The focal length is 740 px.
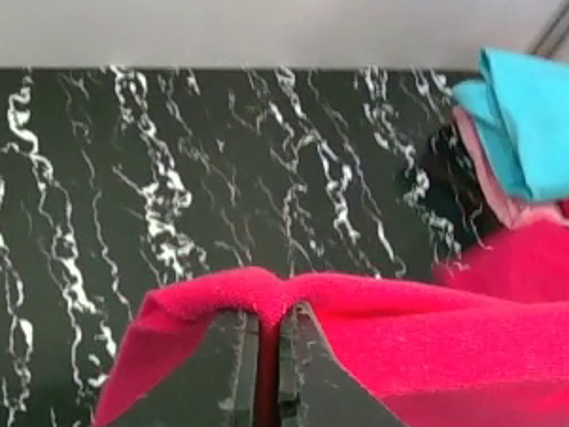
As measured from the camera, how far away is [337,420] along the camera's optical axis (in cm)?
8.1

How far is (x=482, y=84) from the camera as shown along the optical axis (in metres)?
0.926

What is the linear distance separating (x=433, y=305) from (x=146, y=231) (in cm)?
62.4

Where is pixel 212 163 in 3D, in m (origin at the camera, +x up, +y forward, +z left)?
(0.057, 0.843, 0.082)

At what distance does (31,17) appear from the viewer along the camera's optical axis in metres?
0.788

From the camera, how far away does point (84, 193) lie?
75.9 centimetres

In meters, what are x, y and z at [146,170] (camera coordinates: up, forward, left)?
(0.047, 0.806, 0.151)

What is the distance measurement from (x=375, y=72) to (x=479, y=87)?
173 millimetres

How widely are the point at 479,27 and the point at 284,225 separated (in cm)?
46.8

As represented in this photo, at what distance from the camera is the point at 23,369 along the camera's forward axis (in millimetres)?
628

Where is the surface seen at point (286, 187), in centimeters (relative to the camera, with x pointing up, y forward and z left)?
(3.0, 85.7, -0.2)

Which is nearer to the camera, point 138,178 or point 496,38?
point 138,178

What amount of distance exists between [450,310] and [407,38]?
36.35 inches

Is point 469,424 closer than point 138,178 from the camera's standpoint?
Yes

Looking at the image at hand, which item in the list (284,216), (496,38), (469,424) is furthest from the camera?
(496,38)

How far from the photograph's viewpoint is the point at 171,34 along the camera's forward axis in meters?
0.878

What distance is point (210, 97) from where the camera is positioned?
909 millimetres

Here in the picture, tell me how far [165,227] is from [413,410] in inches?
24.89

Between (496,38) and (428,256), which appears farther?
(496,38)

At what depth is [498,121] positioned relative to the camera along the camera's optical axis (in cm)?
90.8

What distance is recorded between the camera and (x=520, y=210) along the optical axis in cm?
91.4

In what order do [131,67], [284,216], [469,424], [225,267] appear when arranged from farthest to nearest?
[131,67] → [284,216] → [225,267] → [469,424]

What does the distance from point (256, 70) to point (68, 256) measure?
38.3cm
